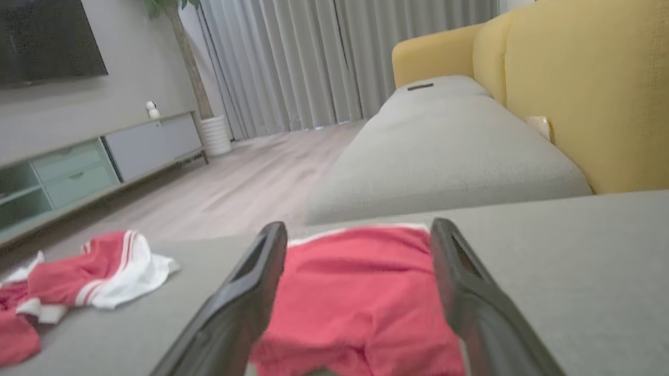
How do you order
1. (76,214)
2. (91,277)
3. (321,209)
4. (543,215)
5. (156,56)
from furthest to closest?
(156,56) → (76,214) → (321,209) → (91,277) → (543,215)

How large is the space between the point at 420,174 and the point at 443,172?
4.7cm

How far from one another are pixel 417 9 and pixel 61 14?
2916mm

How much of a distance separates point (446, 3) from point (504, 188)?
11.239 ft

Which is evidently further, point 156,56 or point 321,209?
point 156,56

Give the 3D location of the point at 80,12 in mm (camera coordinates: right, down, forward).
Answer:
(-1816, -1257, 2640)

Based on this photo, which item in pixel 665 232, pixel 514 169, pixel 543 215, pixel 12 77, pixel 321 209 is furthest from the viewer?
pixel 12 77

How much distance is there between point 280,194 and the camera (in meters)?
2.01

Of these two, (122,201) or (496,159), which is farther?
(122,201)

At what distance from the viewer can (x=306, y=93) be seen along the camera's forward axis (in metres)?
4.11

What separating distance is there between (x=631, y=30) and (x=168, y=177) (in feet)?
10.82

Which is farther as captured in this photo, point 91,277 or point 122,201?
point 122,201

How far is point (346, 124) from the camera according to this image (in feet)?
12.70

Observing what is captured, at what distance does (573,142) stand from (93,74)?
10.094 feet

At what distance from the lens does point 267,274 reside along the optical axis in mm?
89

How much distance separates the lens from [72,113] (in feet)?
8.56

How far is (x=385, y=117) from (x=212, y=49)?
3.48m

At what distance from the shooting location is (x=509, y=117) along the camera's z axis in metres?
1.01

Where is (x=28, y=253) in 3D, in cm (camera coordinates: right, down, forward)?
(-169.0, 36.1, 199.7)

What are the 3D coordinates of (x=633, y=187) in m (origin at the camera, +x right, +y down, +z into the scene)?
(0.485, -0.002, 0.543)

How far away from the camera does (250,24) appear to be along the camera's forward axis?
400.0 cm

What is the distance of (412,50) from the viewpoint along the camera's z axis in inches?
111.75

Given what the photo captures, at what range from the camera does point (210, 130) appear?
11.848 feet
